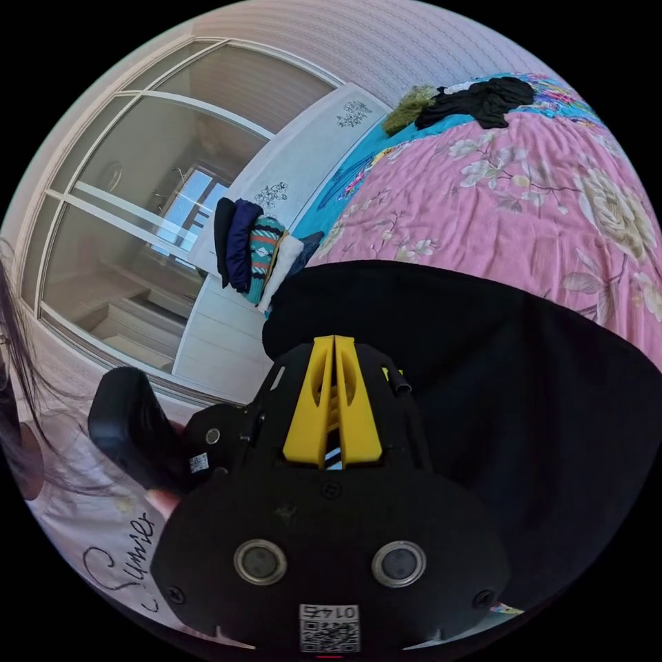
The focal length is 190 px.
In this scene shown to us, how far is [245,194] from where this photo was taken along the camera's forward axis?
3.367 ft

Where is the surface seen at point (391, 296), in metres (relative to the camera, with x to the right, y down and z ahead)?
(0.102, -0.068, 0.313)

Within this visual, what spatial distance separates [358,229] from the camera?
548 millimetres

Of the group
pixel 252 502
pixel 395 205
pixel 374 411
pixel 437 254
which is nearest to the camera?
pixel 252 502

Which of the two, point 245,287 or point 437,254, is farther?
point 245,287

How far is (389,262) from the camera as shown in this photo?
1.144 feet

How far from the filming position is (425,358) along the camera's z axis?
0.234 metres

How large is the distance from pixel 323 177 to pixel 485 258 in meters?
1.455

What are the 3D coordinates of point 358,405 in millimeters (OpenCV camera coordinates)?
(11, 27, 74)

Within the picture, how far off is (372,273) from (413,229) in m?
0.142

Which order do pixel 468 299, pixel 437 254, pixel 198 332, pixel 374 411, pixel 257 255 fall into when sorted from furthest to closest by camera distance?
pixel 198 332
pixel 257 255
pixel 437 254
pixel 468 299
pixel 374 411

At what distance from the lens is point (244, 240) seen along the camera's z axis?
26.20 inches

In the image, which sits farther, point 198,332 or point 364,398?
point 198,332

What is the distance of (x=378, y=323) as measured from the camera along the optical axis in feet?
1.034

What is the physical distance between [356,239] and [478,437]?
0.551 meters

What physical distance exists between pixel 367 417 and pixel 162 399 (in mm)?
1980

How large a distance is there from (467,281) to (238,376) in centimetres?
180.4

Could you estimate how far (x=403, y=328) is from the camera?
0.276m

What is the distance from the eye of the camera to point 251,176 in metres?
0.987

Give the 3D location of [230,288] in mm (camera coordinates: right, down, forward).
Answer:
(-763, -366, 1317)

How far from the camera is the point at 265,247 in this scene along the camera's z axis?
2.428ft

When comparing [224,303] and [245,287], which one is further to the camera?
[224,303]

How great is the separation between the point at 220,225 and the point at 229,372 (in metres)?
1.300
